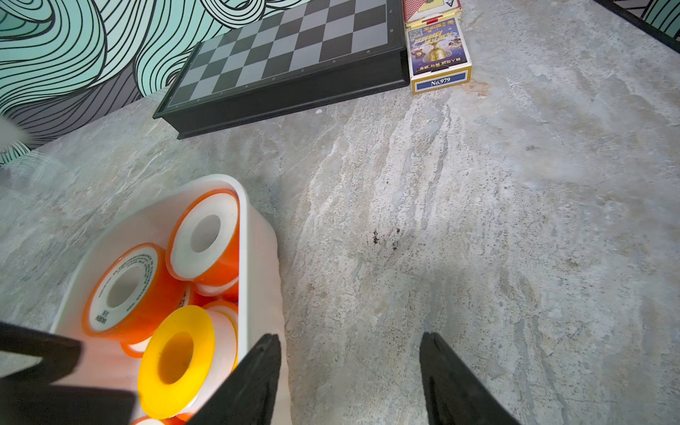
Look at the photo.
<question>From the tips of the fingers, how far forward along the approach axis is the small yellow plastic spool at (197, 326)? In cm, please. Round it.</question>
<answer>approximately 4 cm</answer>
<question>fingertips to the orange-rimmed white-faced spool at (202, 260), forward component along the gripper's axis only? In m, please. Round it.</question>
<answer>approximately 0.08 m</answer>
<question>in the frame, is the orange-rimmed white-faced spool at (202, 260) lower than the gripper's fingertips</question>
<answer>no</answer>
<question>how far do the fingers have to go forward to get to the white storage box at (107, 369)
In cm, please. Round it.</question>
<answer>approximately 5 cm</answer>
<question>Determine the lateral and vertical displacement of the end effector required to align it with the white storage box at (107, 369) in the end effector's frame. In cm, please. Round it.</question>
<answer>19 cm left, 10 cm down</answer>
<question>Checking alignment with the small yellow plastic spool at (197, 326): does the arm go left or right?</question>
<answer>left</answer>
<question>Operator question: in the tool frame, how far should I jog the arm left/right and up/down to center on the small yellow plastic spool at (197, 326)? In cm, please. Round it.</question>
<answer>10 cm left, 4 cm down</answer>
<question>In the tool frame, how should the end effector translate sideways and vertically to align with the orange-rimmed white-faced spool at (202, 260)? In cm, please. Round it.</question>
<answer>11 cm left, 2 cm down</answer>
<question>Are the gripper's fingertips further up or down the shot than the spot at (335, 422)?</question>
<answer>up</answer>
